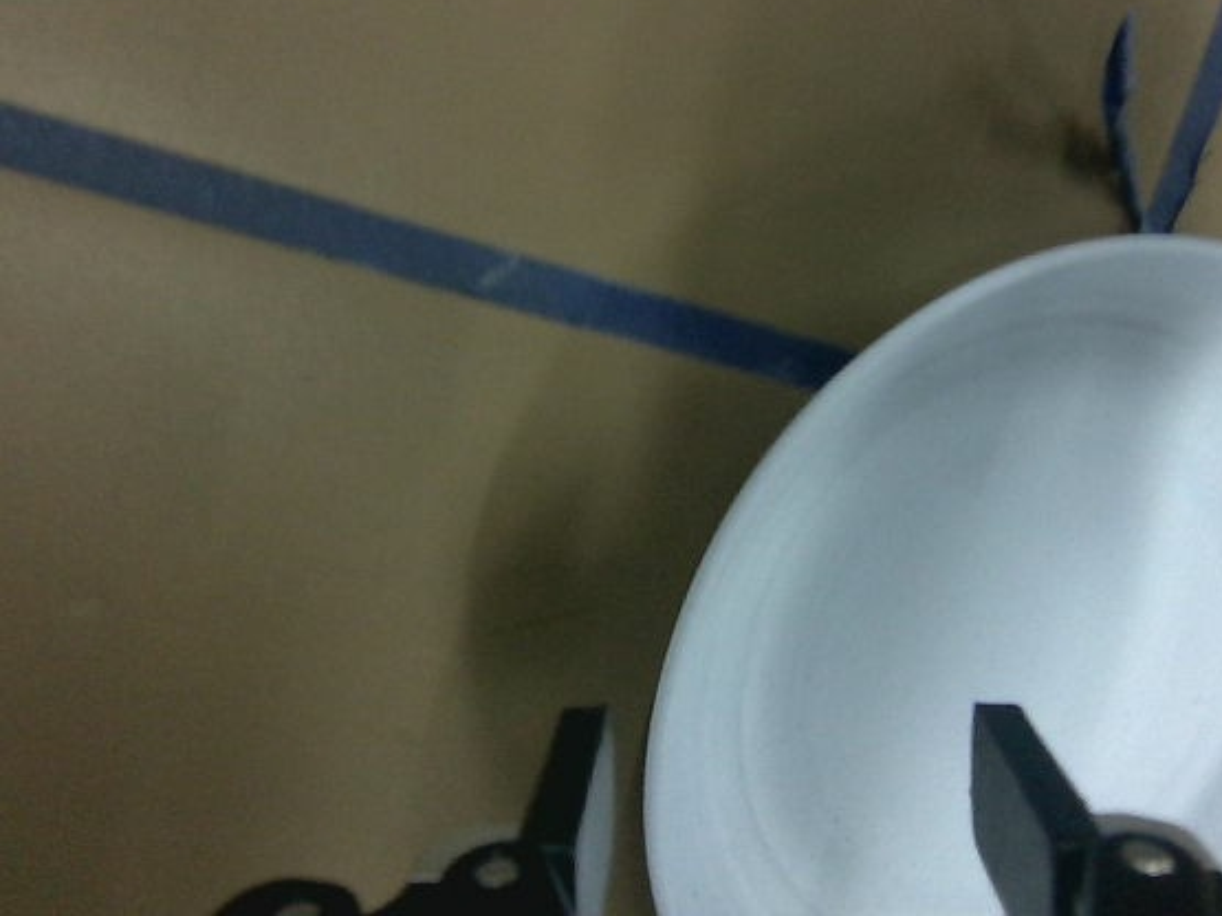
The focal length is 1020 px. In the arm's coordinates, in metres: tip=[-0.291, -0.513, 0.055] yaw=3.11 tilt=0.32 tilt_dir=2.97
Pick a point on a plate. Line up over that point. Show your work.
Plate: pixel (1097, 496)
Spot straight below the gripper: (706, 651)
Gap right in the image ≈ 0.096 m
Gap up in the image ≈ 0.020 m
Image right, in the arm's axes = (cos(yaw), sin(yaw)) = (cos(3.11), sin(3.11)) = (-1.000, 0.032)
Image up, in the arm's axes = (-sin(yaw), cos(yaw)) = (-0.032, -1.000)
Move = gap right × image right + gap up × image up = 0.096 × (-1.000, 0.032) + 0.020 × (-0.032, -1.000) = (-0.097, -0.017) m
Target = tip + move = (-0.291, -0.513) + (-0.097, -0.017) = (-0.388, -0.530) m
Distance to move = √((-0.097)² + (-0.017)²) = 0.098 m
Lined up to begin with (within 0.02 m)? 0.098 ≥ 0.02, so no
